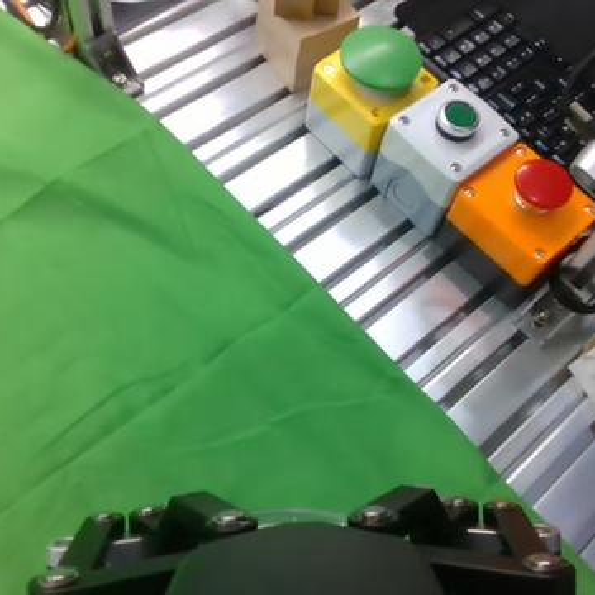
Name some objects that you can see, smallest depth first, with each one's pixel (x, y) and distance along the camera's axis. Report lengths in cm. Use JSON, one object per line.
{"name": "yellow push button box", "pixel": [376, 73], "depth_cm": 53.5}
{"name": "wooden block", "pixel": [293, 48], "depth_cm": 59.2}

